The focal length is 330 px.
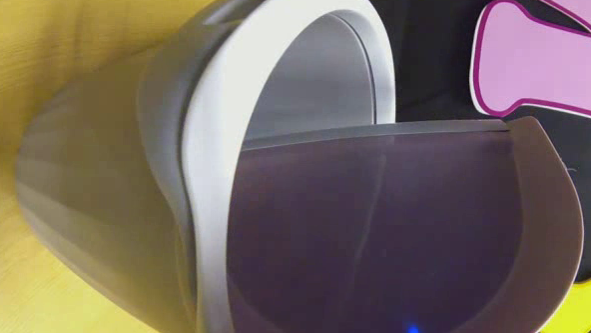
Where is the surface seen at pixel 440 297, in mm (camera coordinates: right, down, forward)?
(64, 66, 120)

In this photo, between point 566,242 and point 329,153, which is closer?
point 566,242

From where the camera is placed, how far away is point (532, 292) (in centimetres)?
9.8

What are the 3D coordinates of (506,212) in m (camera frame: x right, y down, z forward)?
(0.102, 0.022, 0.129)

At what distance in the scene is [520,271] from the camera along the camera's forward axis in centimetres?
11.1

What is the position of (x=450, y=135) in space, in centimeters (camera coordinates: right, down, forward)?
(8.3, -2.2, 15.9)

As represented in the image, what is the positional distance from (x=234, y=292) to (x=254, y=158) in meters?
0.09

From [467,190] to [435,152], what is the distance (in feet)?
0.10

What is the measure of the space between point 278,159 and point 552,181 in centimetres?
14.8

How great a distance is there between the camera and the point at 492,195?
135mm

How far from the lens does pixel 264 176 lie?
0.18 metres

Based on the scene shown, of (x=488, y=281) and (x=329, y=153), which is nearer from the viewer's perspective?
(x=488, y=281)

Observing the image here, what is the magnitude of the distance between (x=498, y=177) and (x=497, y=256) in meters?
0.05

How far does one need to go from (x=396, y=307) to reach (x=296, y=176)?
9.2cm

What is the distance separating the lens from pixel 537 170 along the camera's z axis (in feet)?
0.42

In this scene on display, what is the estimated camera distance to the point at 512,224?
125 mm

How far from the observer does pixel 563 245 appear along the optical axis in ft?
0.32

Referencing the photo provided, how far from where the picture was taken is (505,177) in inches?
5.44

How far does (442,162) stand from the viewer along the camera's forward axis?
0.500 feet

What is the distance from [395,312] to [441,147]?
9.9 cm
